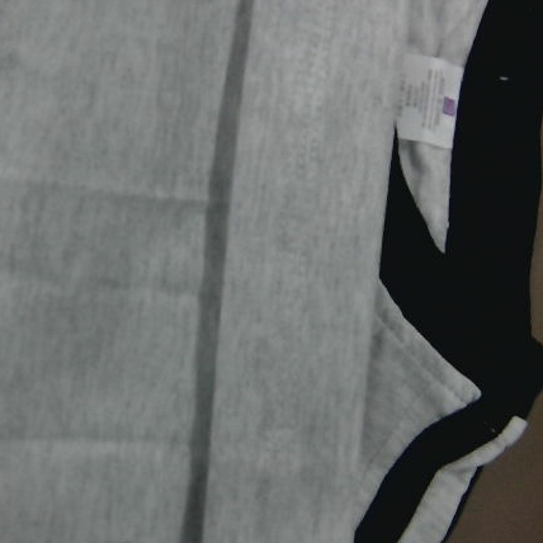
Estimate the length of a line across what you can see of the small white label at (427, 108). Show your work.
Actual span ~ 2.5 cm
Opposite edges: (422, 141), (435, 57)
Span in the image = sqrt((435 - 422)**2 + (141 - 57)**2) = 85 px
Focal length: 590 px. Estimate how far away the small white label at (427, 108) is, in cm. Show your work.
Distance from the camera = focal length * actual span / span in the image = 590 * 2.5 / 85 = 17.4 cm
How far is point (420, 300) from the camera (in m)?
0.168
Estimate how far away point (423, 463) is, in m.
0.165
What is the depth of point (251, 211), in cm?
15.3
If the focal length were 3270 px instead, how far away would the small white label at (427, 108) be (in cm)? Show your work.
Distance from the camera = focal length * actual span / span in the image = 3270 * 2.5 / 85 = 96.2 cm
